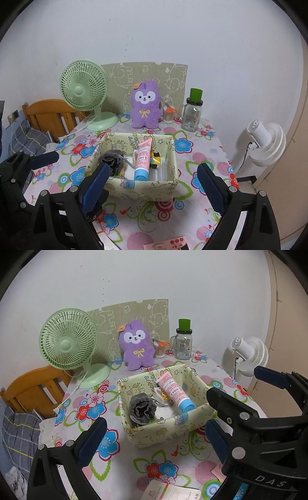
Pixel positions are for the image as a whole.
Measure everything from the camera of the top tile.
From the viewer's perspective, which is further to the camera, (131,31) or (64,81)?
(131,31)

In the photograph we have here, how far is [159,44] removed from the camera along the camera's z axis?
0.440m

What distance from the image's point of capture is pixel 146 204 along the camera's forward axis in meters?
0.253

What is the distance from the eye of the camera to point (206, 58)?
0.450 meters

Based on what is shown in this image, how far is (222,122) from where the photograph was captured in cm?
62.5

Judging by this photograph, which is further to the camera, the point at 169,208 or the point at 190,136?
the point at 190,136

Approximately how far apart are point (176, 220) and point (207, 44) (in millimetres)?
684

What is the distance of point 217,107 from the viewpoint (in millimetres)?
581

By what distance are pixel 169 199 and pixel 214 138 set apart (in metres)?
0.364

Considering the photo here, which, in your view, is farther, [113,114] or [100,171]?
[113,114]

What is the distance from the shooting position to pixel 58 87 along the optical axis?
569mm

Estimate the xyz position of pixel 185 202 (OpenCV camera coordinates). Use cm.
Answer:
(8.4, 18.0, 25.5)

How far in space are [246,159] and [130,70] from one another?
851mm

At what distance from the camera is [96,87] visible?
14.83 inches

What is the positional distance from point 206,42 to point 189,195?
630 mm

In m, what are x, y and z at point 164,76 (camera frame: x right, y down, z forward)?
(0.054, -0.267, 0.531)

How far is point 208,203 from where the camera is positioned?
24.5cm

